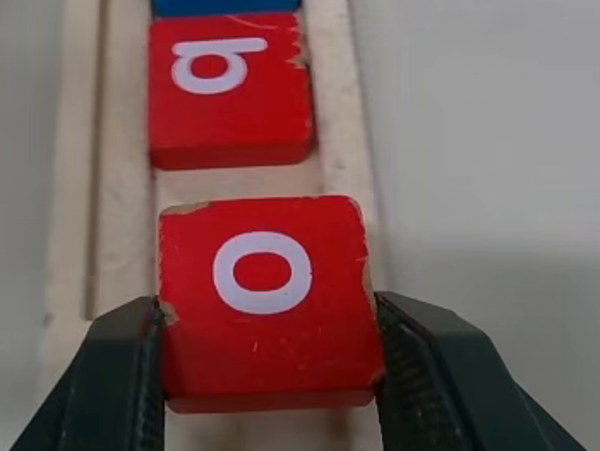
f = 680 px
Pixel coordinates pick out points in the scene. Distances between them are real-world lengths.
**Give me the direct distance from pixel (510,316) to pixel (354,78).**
2.2 in

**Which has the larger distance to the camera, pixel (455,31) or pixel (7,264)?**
Pixel (455,31)

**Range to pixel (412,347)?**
3.2 in

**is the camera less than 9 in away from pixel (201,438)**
Yes

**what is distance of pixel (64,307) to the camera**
4.6 in

